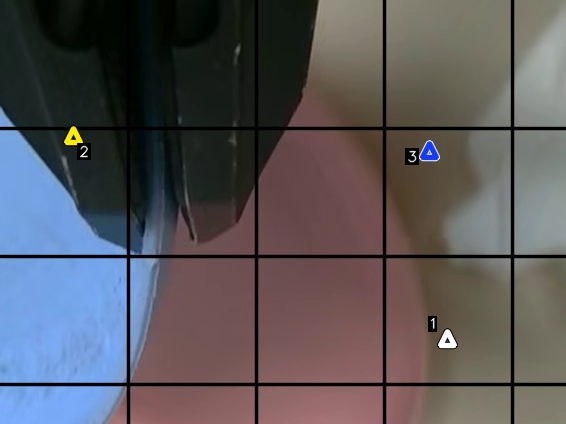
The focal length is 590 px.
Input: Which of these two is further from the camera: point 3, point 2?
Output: Between point 3 and point 2, the more distant from the lens is point 3.
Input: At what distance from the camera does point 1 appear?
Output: By my estimate, point 1 is 17.7 cm from the camera.
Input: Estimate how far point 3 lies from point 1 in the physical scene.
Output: The Euclidean distance from point 1 to point 3 measures 5.9 cm.
